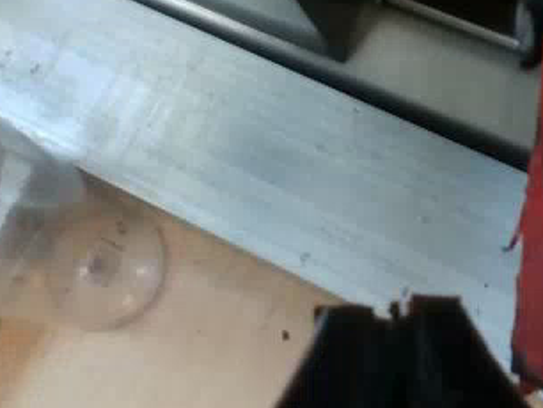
camera to pixel (231, 302) distance pls
[cm] A rough figure will do. Just the number. 34
What's the camera depth reading for pixel (160, 219)? [cm] A rough figure will do. Just the number. 35
depth check: pixel (146, 385) vs pixel (277, 160), which is farther pixel (146, 385)
What distance separates pixel (102, 346) from the camera? [cm] A rough figure will do. Just the number. 35
